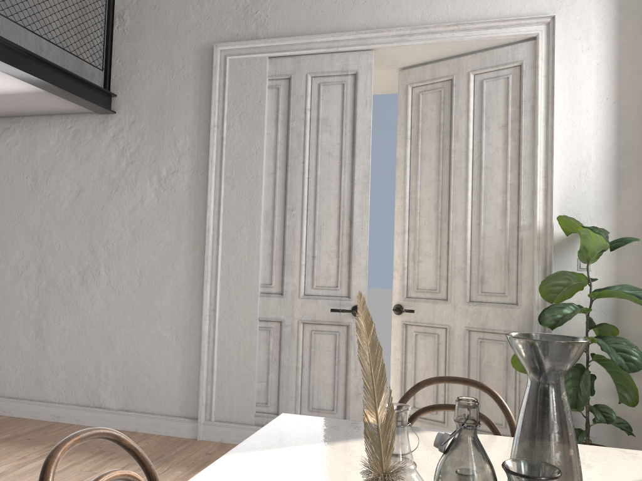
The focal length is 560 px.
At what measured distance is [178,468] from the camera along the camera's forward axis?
136 inches

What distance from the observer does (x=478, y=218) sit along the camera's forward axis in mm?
3801

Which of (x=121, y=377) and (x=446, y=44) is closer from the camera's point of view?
(x=446, y=44)

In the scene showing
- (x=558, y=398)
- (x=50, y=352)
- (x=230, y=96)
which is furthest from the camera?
(x=50, y=352)

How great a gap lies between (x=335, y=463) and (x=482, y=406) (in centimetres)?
262

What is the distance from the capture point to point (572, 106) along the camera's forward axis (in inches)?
138

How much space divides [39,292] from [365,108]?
118 inches

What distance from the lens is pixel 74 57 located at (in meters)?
4.55

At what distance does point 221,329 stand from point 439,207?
5.95ft

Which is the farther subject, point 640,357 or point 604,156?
point 604,156

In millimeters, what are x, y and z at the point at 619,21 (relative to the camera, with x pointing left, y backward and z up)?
(-1860, -3468, 1397)

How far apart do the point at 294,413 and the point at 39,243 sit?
8.22 feet

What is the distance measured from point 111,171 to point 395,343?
2583mm

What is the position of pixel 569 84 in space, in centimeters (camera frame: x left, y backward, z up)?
(-158, -352, 102)

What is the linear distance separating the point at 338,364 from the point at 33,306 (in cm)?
257

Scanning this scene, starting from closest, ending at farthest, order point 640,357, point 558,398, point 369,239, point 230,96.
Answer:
point 558,398, point 640,357, point 230,96, point 369,239

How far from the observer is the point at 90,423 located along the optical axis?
4.28 metres

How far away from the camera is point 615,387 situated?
3.11 metres

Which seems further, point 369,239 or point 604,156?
point 369,239

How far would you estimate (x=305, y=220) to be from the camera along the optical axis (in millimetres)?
3973

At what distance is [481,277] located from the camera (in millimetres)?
3757

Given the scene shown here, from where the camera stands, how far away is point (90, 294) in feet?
14.4

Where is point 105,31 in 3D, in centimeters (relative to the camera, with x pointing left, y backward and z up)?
(173, -448, 172)
